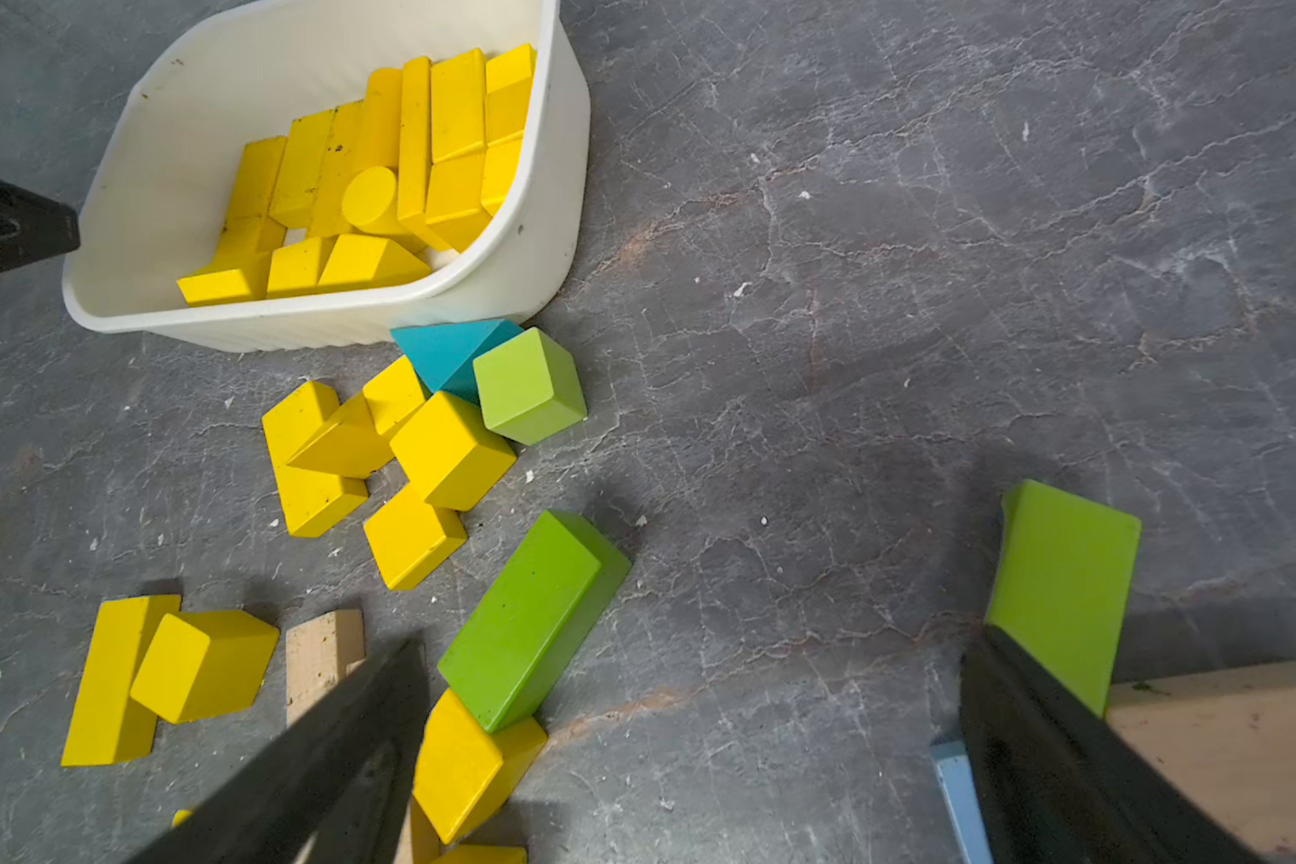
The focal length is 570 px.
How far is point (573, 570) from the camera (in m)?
0.192
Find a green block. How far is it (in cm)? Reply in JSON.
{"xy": [520, 639], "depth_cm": 19.1}
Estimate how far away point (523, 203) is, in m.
0.208
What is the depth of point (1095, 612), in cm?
14.8
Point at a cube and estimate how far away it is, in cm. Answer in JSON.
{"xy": [531, 395], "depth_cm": 21.5}
